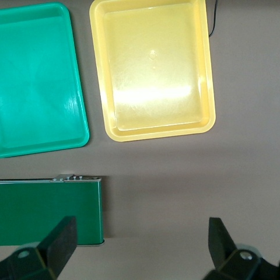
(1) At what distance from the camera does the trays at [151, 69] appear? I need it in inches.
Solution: around 21.5in
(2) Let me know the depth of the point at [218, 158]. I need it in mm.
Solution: around 555mm
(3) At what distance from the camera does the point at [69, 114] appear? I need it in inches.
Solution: around 22.6in
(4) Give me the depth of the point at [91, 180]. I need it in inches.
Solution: around 20.6in
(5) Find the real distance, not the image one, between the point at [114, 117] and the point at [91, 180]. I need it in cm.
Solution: around 15.9cm
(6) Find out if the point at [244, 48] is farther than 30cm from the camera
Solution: yes
